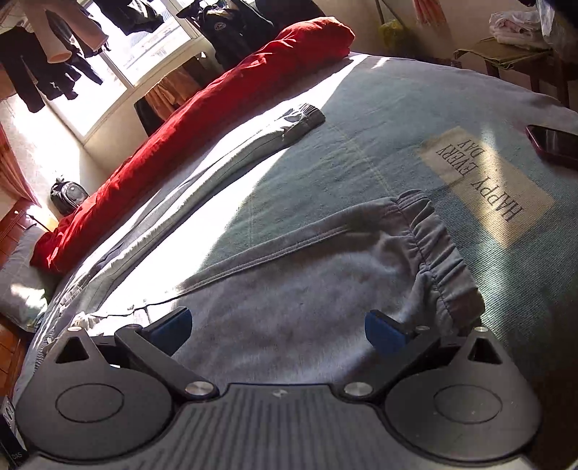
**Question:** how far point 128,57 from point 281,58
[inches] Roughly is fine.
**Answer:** It's about 84 inches.

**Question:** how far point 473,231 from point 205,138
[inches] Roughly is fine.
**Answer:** It's about 32 inches.

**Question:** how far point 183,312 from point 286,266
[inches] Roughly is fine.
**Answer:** It's about 5 inches.

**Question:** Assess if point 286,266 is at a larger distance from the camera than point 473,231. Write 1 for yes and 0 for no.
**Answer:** 1

